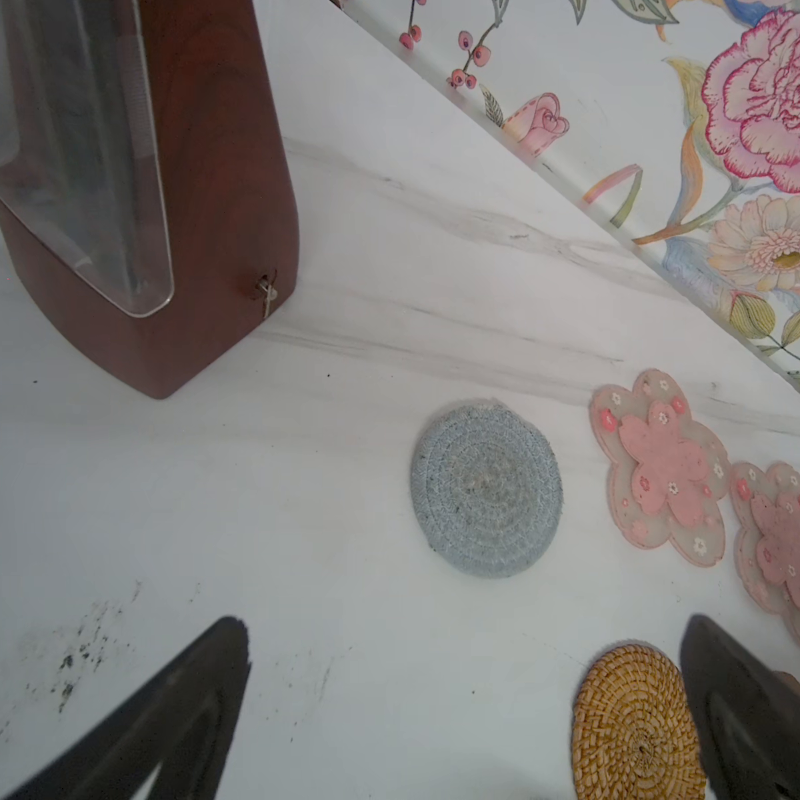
**Tell me whether the red-brown wooden stand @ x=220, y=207 is left or right of the end effector. Return JSON.**
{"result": "left"}

**Going by the picture from the wrist, should the gripper shift up or shift down to point at the red-brown wooden stand? Return JSON.**
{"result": "up"}

**left or right to line up w/ the grey woven round coaster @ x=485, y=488? Return JSON.**
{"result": "right"}

**how far till the fingertips are even with the grey woven round coaster
Measure in cm. No need to be exact. Return JSON.**
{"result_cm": 17}

**How far does the hand have to reach forward to get level with the red-brown wooden stand? Measure in cm. No need to be exact. Return JSON.**
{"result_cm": 13}

